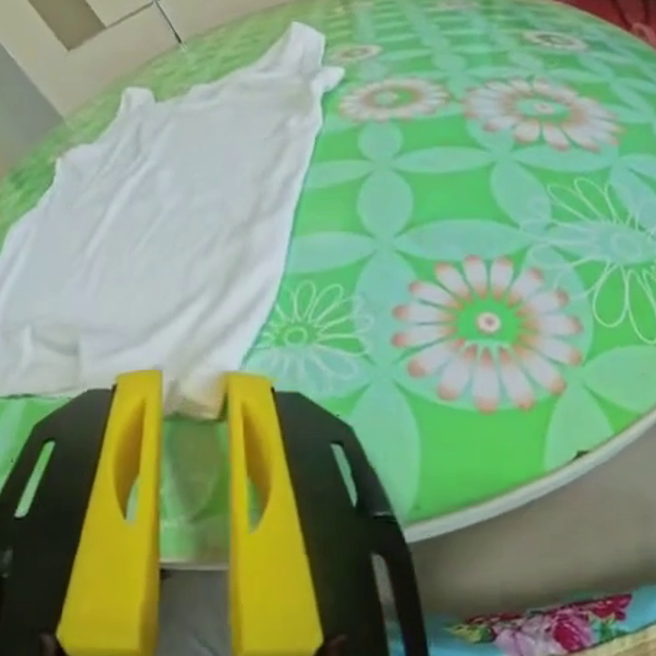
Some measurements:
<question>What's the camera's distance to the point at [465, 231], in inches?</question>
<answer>~8.4 in</answer>
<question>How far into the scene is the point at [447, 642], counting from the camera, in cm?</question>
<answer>~34.8 cm</answer>
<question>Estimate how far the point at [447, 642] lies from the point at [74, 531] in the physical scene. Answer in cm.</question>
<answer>~44.8 cm</answer>
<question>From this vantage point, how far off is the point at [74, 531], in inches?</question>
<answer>~2.3 in</answer>
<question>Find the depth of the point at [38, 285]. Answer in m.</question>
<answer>~0.291 m</answer>
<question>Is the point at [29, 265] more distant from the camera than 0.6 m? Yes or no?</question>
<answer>No</answer>
